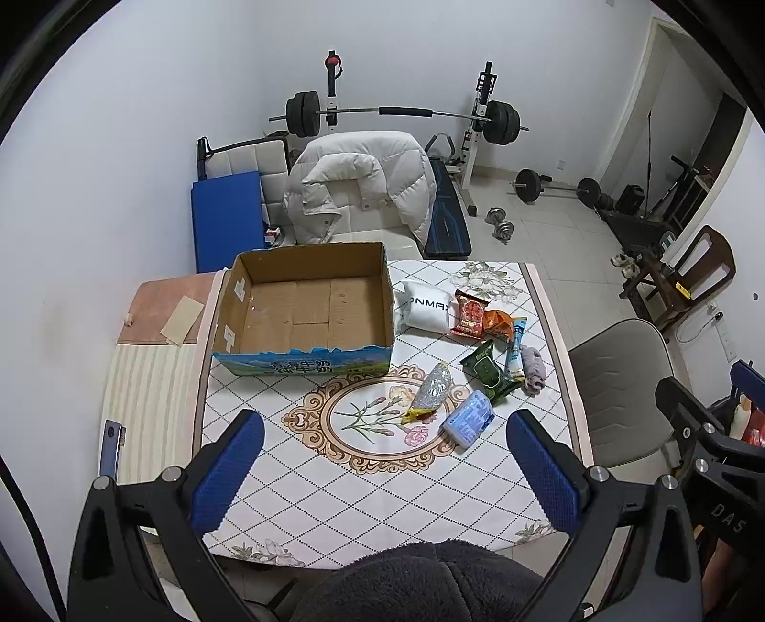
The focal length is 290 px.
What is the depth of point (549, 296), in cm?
161.3
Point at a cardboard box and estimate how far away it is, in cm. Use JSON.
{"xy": [299, 309], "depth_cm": 65.2}
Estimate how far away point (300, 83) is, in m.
1.410
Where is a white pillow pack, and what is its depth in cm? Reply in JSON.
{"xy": [426, 312], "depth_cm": 60.5}
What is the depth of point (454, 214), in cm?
173.8
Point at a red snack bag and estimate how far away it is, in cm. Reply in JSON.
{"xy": [471, 307], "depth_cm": 63.2}
